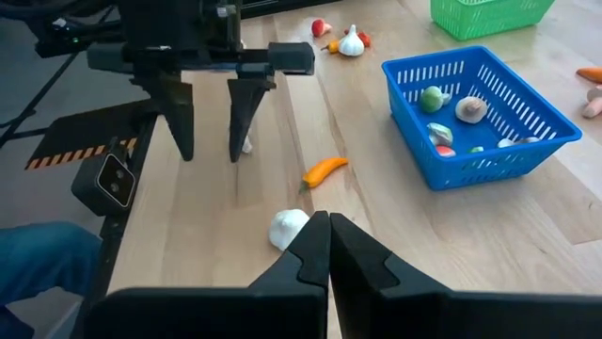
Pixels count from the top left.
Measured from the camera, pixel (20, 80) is 2357 millimetres away.
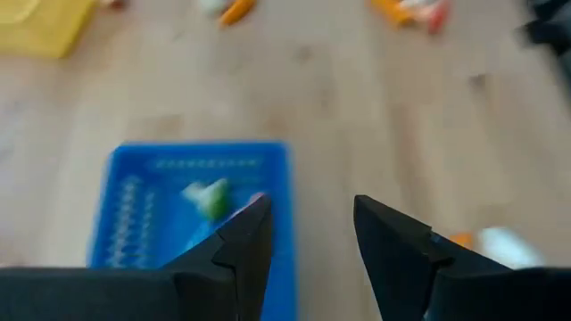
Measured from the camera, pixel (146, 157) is 185 millimetres away.
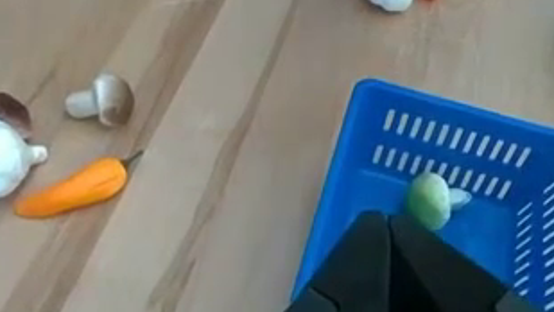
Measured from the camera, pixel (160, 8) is 381 millimetres away.
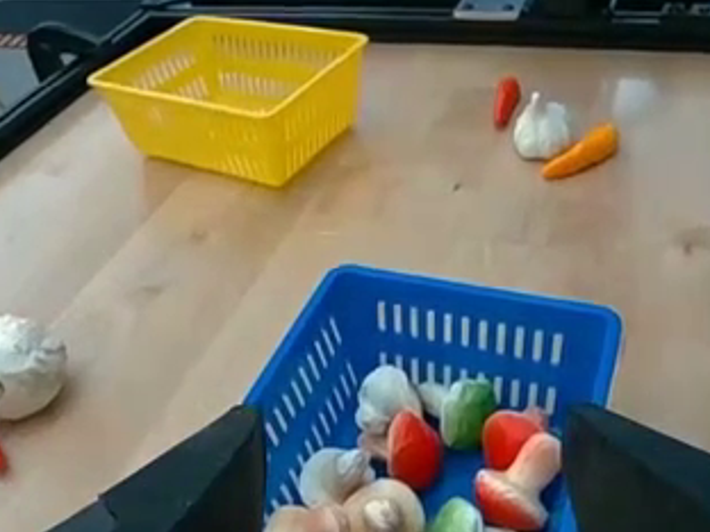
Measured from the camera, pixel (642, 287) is 351 millimetres away.
